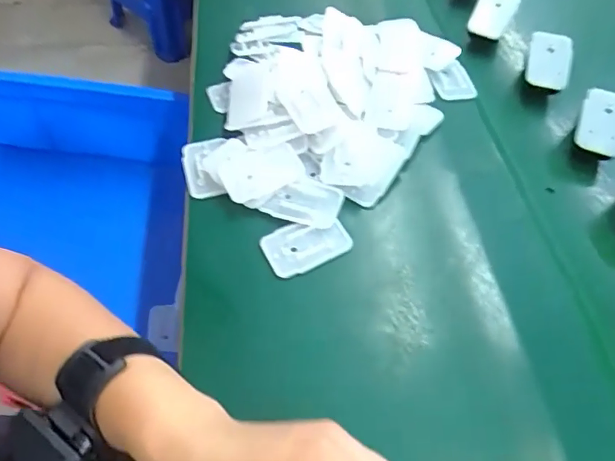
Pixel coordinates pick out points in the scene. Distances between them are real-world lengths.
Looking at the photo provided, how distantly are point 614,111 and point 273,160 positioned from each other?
0.314 meters

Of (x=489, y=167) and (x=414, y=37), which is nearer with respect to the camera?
(x=489, y=167)

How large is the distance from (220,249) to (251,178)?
2.71 inches

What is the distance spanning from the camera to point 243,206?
39.2cm

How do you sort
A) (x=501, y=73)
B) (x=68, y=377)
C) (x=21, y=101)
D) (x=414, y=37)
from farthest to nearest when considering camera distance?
(x=21, y=101) → (x=501, y=73) → (x=414, y=37) → (x=68, y=377)

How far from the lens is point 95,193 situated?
0.782 meters

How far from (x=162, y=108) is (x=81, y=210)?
11.25 inches

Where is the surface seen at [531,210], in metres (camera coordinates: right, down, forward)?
(0.202, -0.018, 0.412)

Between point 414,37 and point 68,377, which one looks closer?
point 68,377

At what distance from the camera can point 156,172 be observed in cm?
75.2

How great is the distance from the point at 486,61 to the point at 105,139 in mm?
548

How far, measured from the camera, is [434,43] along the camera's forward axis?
1.574 feet

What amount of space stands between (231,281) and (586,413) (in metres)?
0.273

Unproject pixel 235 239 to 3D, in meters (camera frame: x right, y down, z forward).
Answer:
(-0.060, 0.008, 0.378)

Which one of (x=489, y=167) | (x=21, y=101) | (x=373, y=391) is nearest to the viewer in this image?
(x=373, y=391)

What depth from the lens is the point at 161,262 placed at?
866 millimetres

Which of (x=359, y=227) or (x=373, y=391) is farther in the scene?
(x=359, y=227)

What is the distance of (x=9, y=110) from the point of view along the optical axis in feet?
2.238

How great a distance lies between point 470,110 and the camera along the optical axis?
1.522ft

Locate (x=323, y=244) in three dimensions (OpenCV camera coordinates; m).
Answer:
(0.013, 0.011, 0.373)

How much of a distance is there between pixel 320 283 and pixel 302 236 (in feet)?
0.144

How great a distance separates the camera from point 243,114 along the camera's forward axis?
0.429 metres

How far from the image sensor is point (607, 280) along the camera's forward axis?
0.375m
